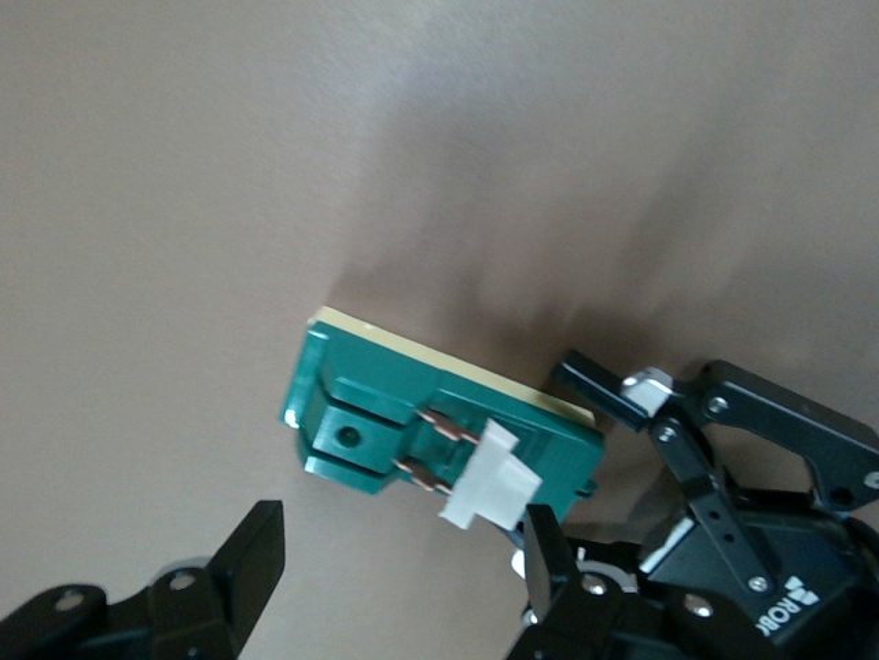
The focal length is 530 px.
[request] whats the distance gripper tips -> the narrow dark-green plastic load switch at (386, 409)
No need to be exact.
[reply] Around 4cm, I'd say.
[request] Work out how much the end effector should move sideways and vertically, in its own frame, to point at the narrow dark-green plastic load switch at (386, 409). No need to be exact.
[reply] Shift 1cm to the left and 3cm up.
